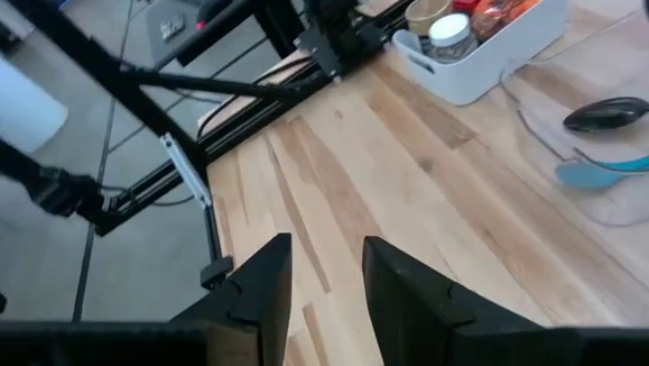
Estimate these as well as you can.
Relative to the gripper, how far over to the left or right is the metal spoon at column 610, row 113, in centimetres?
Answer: 32.2 centimetres to the right
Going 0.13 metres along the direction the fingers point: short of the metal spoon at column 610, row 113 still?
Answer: Yes
